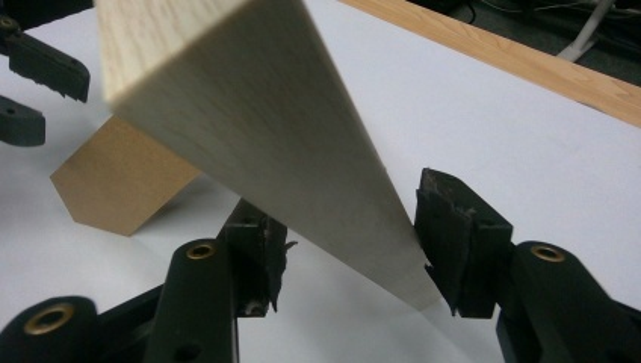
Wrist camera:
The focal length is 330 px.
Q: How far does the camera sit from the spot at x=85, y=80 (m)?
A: 0.193 metres.
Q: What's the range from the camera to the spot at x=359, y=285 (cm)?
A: 20.2 centimetres.
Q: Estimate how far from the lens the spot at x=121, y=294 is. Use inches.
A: 8.0 inches.
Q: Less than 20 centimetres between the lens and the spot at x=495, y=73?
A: No.
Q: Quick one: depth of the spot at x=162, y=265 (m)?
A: 0.215 metres.
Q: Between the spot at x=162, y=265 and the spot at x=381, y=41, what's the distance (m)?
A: 0.313 metres.
